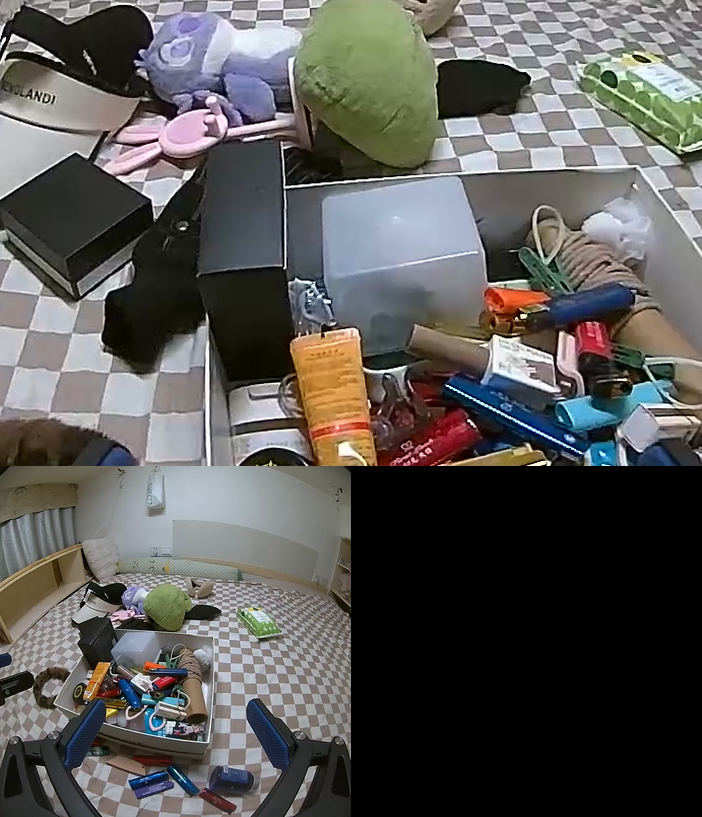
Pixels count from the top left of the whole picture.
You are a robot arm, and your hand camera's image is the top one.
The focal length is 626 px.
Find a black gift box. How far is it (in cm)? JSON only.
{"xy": [72, 226], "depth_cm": 46.2}
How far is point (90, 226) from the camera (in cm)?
46.5
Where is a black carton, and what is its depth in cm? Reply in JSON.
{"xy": [240, 256], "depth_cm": 29.1}
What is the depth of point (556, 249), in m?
0.415
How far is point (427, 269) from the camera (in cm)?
35.0
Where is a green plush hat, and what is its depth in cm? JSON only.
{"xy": [367, 84], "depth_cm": 50.8}
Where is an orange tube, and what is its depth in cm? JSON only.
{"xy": [336, 418], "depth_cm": 29.4}
